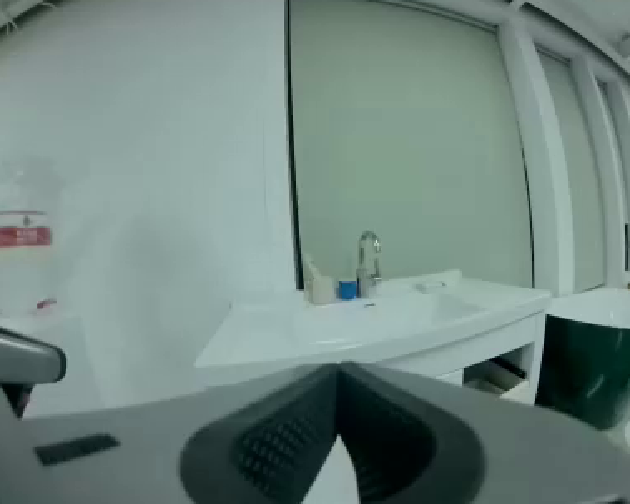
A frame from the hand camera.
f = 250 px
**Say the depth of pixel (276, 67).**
around 97.2 centimetres

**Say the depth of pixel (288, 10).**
around 111.1 centimetres

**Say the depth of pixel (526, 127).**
around 128.2 centimetres

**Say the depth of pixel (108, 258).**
around 91.2 centimetres

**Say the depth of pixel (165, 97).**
around 92.1 centimetres

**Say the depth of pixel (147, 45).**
around 89.4 centimetres

